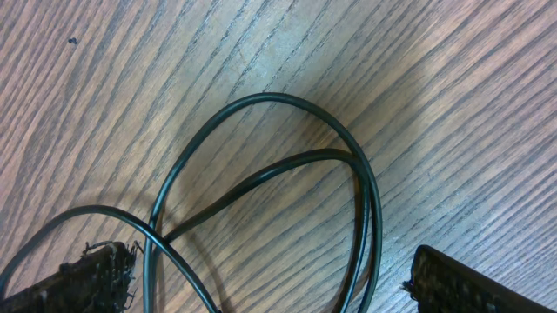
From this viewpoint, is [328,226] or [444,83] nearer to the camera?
[444,83]

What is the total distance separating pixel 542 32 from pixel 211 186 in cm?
16.6

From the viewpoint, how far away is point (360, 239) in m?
0.148

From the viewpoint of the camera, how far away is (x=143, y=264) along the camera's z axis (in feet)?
0.535

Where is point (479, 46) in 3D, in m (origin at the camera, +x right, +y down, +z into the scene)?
(0.089, -0.048, 0.123)

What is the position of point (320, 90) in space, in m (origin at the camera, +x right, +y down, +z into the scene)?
(0.021, -0.030, 0.134)

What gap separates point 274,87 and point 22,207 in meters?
0.165

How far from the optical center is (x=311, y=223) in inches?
5.91

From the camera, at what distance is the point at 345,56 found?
0.129m

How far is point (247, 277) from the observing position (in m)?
0.162

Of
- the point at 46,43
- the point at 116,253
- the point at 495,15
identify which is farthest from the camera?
the point at 46,43

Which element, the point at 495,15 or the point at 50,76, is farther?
the point at 50,76

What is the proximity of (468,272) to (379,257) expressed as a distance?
8.0 cm

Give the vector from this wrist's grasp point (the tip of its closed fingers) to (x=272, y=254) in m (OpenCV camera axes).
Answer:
(-0.002, 0.020, 0.062)

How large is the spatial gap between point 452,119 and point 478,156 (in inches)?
0.87

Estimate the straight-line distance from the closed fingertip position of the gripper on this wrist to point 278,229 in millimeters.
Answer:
58

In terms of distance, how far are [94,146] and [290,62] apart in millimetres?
114

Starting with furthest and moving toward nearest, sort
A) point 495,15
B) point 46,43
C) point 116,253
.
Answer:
point 46,43
point 495,15
point 116,253

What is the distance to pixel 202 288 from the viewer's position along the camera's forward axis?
16.0cm

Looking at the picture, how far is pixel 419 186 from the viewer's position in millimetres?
140

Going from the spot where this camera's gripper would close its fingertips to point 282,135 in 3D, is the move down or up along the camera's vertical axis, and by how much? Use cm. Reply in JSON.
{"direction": "up", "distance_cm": 4.5}

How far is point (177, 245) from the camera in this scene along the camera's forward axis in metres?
0.161

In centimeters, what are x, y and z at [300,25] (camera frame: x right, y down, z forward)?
(1.1, -5.9, 12.8)

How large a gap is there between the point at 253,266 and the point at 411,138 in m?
0.108

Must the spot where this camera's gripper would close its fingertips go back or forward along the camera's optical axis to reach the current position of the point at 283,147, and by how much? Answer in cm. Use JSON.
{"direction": "forward", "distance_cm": 4.7}

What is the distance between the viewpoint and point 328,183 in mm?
144

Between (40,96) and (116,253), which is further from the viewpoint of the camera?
(40,96)
